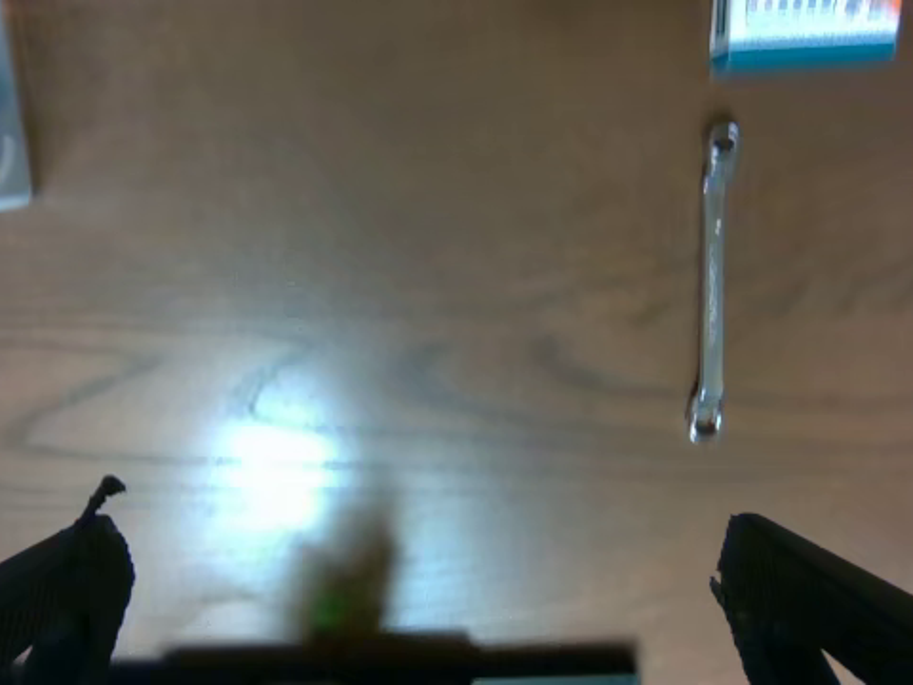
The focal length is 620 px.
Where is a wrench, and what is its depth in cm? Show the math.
Position in the image: (704, 411)
Edge pixels: (703, 440), (723, 121)
Size in pixels = √((723 - 703)² + (440 - 121)²) = 320 px
Actual size ≈ 16.9 cm
Depth = focal length × actual size / size in pixels = 620 × 16.9 / 320 = 32.7 cm
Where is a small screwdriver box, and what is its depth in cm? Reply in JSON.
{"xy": [773, 35], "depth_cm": 27.7}
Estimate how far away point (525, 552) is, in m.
0.367
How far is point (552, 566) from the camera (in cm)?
36.9
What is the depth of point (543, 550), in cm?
36.7
